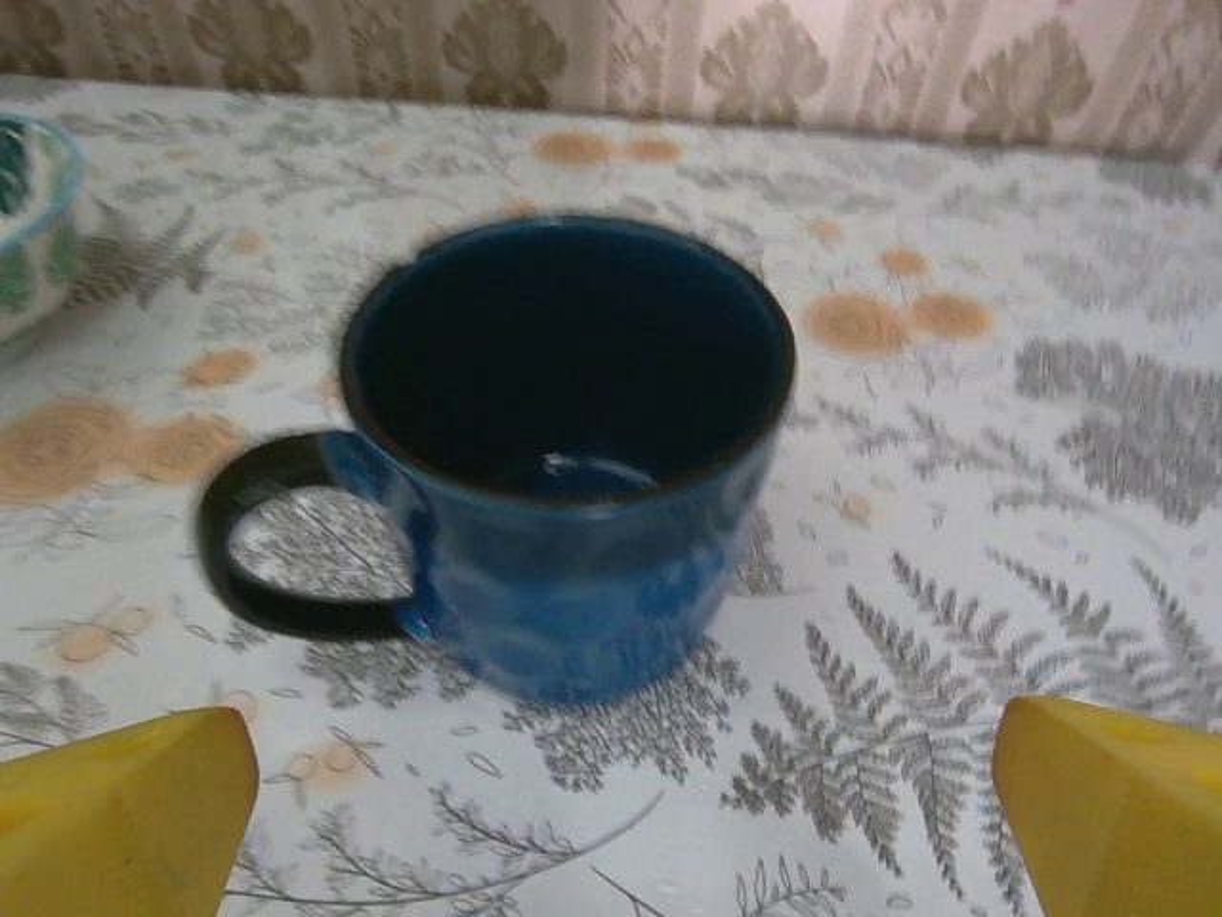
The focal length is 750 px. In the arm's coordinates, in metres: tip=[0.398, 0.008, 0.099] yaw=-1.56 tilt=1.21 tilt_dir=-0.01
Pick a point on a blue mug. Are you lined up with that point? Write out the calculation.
Blue mug: pixel (566, 386)
Where the gripper would land if lowered straight down: (609, 914)
Gap right in the image ≈ -0.013 m
Gap up in the image ≈ 0.112 m
Image right, in the arm's axes = (cos(yaw), sin(yaw)) = (cos(-1.56), sin(-1.56)) = (0.011, -1.000)
Image up, in the arm's axes = (-sin(yaw), cos(yaw)) = (1.000, 0.011)
Move = gap right × image right + gap up × image up = -0.013 × (0.011, -1.000) + 0.112 × (1.000, 0.011) = (0.112, 0.014) m
Goal = tip + move = (0.398, 0.008) + (0.112, 0.014) = (0.510, 0.022) m
Distance to move = √(0.112² + 0.014²) = 0.113 m
Lined up (within 0.02 m)? 0.113 ≥ 0.02, so no
